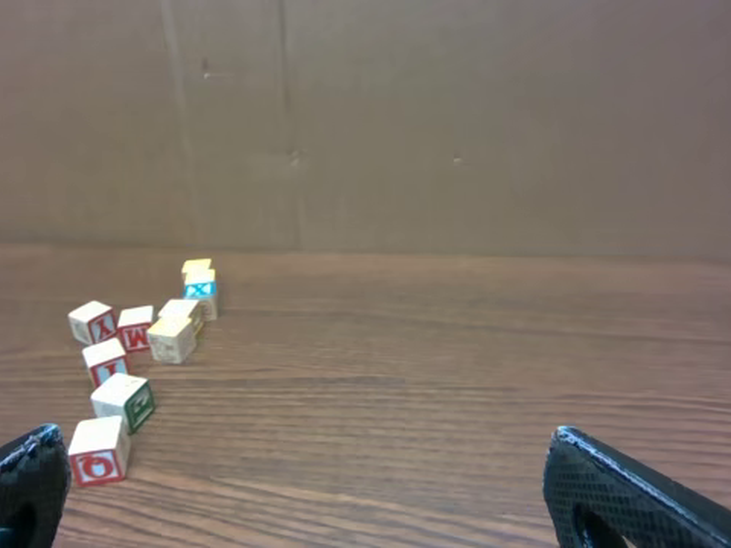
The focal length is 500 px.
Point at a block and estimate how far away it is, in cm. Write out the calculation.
Location: (99, 449)
Endpoints: (95, 418), (104, 483)
Size in pixels = sqrt((104 - 95)**2 + (483 - 418)**2) = 66 px
True size ~ 4.2 cm
Depth = focal length * true size / size in pixels = 500 * 4.2 / 66 = 31.8 cm
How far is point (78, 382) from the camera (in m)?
0.42
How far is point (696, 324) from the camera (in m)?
0.44
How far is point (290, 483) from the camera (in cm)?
31.5
